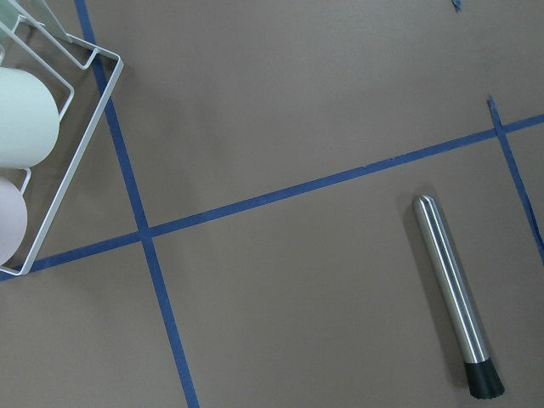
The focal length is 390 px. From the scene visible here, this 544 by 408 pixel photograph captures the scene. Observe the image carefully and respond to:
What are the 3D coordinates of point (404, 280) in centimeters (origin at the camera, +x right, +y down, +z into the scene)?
(13.9, 7.9, 41.6)

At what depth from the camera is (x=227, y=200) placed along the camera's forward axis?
0.401 metres

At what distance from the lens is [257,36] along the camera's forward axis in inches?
16.66

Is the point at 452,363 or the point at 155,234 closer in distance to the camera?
the point at 155,234

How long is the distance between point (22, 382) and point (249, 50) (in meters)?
0.391

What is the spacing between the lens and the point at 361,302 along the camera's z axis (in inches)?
16.06

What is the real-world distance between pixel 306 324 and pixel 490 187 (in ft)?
0.838

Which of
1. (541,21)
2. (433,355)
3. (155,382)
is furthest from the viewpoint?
(541,21)

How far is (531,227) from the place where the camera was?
441mm

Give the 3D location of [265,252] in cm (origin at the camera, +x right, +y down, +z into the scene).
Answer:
(-0.7, 4.7, 40.1)

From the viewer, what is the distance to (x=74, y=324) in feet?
1.213

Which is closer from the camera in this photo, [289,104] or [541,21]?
[289,104]

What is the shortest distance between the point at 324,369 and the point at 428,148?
0.261m

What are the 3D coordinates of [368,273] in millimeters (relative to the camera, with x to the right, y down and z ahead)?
(101, 71, 412)

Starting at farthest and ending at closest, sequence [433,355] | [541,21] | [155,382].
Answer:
[541,21], [433,355], [155,382]

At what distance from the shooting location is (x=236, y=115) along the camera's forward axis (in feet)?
1.349

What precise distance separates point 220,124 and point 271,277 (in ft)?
0.543

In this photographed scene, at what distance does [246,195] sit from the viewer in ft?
1.325

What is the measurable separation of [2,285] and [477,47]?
1.838ft

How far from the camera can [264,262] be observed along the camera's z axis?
39.9 centimetres

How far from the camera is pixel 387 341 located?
1.335 feet

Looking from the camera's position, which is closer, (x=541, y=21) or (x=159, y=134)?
(x=159, y=134)

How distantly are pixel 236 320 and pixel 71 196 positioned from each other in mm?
200
